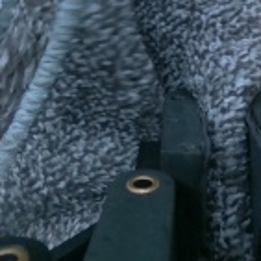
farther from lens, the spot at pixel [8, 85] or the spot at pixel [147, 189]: the spot at pixel [8, 85]
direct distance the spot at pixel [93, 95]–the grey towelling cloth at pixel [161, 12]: 0.03 m
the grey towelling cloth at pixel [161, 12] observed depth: 0.10 m
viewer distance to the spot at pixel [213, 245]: 0.09 m
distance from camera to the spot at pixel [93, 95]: 0.10 m
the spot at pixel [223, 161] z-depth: 0.09 m
